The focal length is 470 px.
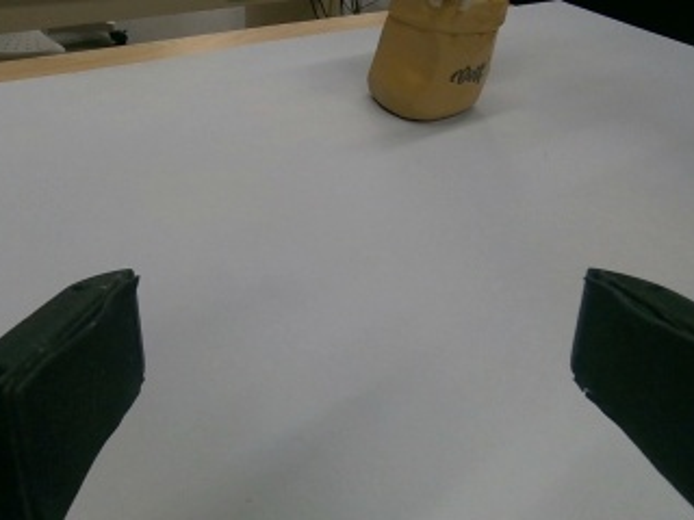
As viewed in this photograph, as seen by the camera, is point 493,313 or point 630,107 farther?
point 630,107

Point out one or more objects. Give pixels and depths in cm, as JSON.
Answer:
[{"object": "holder", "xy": [432, 57], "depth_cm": 30.5}]

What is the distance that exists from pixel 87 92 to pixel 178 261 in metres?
0.19

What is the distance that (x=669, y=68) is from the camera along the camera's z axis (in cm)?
47.7

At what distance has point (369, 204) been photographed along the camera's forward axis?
0.844 ft

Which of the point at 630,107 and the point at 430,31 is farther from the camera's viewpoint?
the point at 630,107

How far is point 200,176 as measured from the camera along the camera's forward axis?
25.7 cm

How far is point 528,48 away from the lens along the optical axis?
48.0 cm

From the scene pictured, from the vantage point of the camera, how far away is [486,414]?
0.569ft

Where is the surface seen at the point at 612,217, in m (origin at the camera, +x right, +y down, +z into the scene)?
(0.149, -0.024, 0.278)

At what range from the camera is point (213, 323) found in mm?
185

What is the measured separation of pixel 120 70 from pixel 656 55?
514mm

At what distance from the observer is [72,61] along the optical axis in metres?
0.40

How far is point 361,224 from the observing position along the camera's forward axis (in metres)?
0.24

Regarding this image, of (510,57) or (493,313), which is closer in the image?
(493,313)

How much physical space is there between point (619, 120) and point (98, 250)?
377mm

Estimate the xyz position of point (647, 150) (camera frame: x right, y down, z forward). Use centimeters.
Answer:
(20.8, -7.6, 34.5)

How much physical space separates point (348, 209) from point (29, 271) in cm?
15.4
